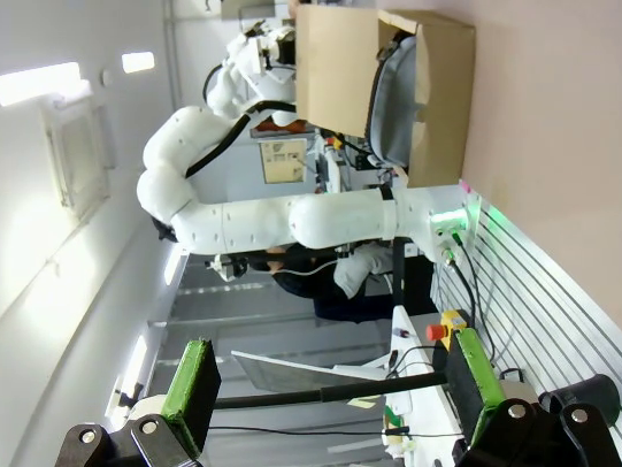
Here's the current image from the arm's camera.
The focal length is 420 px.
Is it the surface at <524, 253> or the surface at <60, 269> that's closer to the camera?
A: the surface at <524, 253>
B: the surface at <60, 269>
A
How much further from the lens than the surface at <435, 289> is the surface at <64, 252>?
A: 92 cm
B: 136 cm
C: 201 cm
B
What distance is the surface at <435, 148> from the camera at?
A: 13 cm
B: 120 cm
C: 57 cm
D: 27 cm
C
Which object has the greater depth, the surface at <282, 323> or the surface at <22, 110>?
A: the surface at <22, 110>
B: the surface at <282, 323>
B
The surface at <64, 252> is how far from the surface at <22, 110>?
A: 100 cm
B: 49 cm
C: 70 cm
A
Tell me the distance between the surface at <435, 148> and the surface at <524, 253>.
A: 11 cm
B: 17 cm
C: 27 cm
C
